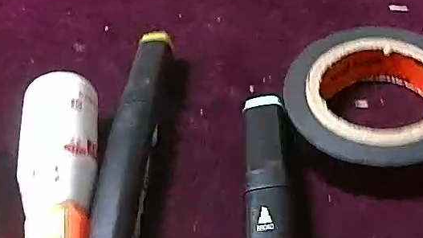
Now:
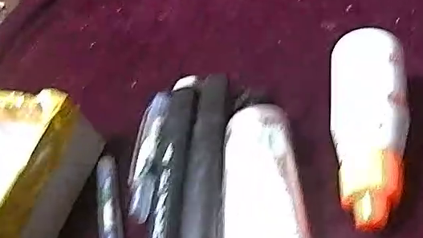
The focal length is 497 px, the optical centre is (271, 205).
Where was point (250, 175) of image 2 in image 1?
out of view
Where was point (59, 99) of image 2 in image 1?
out of view
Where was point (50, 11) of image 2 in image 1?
out of view
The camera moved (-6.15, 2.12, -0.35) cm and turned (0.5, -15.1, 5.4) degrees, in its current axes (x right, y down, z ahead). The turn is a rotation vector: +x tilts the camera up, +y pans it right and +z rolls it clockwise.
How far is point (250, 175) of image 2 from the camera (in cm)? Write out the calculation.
In image 1: out of view, so can't triangulate
Depth by eye: about 16.9 cm
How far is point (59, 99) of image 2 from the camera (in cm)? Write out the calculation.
In image 1: out of view, so can't triangulate
Depth by eye: about 21.2 cm
